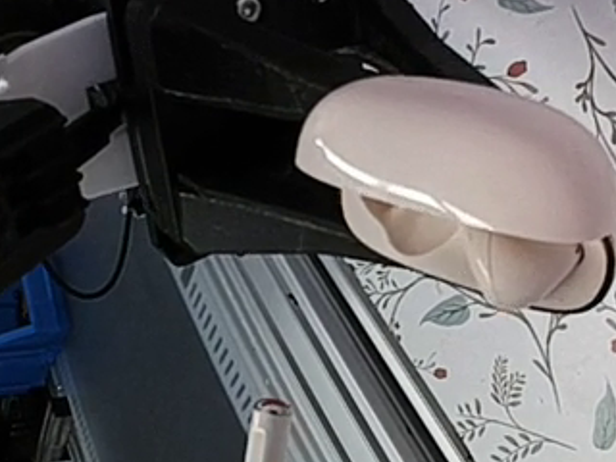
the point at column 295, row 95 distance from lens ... 13cm
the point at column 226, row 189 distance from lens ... 16cm
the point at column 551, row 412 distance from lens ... 28cm
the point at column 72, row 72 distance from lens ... 16cm
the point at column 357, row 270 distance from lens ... 38cm
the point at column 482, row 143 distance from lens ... 9cm
